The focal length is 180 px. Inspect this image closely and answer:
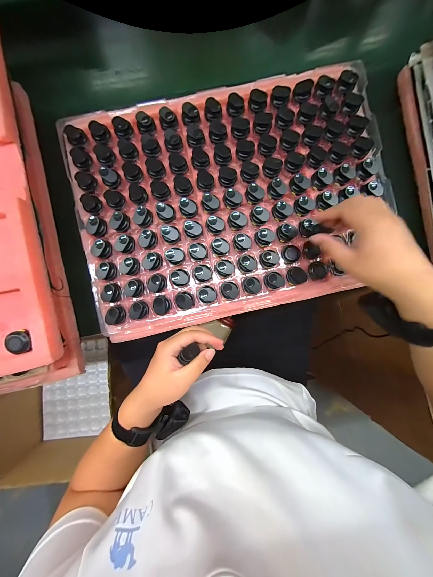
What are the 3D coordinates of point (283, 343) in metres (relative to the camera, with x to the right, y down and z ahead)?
(0.193, 0.158, 0.533)

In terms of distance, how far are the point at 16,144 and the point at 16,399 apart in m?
0.786

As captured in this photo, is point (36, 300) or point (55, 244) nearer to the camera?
point (36, 300)

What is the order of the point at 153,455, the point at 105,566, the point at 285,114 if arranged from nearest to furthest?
the point at 105,566 < the point at 153,455 < the point at 285,114

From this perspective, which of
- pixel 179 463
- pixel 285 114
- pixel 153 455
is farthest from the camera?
pixel 285 114

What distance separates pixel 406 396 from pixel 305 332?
269 mm

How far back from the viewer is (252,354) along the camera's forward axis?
1.837ft

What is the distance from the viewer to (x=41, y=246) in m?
0.248

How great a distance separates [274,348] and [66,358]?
48.4cm

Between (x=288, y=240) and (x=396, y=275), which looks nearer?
(x=396, y=275)

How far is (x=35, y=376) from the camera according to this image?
0.837 feet

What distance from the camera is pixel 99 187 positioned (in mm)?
300

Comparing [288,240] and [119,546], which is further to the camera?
[288,240]

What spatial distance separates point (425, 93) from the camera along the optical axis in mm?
293

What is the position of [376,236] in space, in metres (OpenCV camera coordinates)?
(0.166, -0.054, 0.192)

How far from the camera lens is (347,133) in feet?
1.005

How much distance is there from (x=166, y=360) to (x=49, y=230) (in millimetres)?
296

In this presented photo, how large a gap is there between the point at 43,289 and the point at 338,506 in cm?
39.2

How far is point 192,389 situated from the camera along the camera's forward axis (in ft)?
1.116

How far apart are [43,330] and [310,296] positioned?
0.382 m

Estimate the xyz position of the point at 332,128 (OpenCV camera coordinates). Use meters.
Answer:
(0.188, -0.259, 0.298)

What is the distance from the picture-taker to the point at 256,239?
303 mm

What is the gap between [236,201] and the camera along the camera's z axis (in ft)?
0.970
